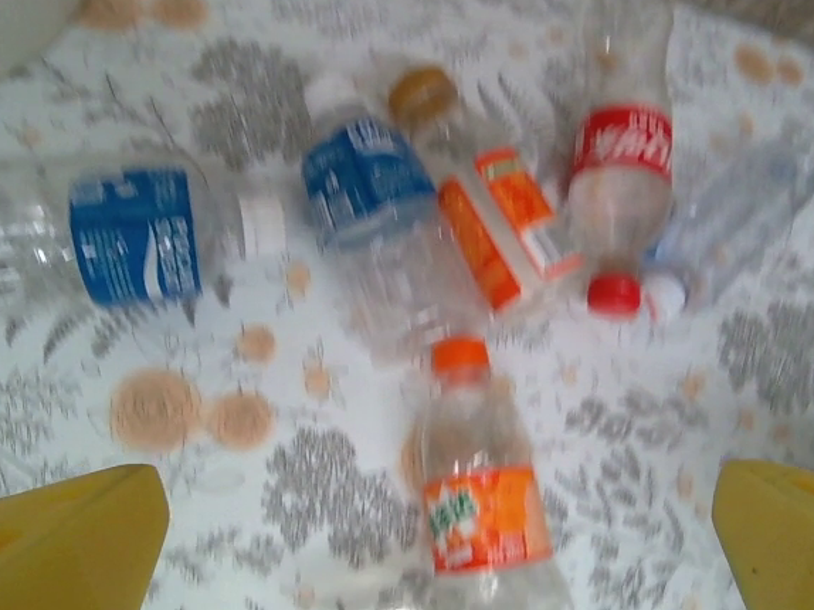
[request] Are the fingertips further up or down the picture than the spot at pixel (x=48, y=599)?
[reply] Up.
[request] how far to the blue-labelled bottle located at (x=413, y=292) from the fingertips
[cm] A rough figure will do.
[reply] ~21 cm.
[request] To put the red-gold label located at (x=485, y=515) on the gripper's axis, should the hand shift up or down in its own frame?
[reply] Down.
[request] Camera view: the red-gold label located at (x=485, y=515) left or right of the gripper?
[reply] Right.
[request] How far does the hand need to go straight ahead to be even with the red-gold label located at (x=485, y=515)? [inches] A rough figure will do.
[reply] ~4 in.
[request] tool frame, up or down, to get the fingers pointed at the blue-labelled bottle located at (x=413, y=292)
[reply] Down.
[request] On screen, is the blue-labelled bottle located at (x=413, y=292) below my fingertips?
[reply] No.
